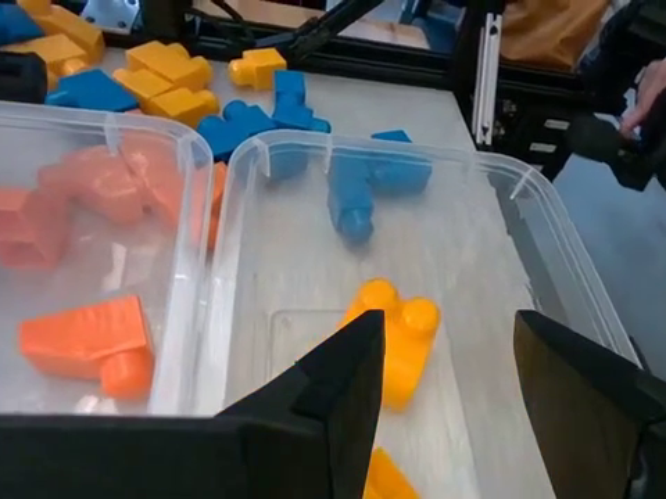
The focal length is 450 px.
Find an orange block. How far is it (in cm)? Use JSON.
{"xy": [83, 344], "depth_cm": 26.2}
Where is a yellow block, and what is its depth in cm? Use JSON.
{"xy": [250, 69], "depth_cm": 49.1}
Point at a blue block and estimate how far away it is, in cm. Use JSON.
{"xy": [88, 90], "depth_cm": 40.2}
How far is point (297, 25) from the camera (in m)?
0.587
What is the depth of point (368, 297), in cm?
30.6
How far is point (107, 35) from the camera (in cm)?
48.1
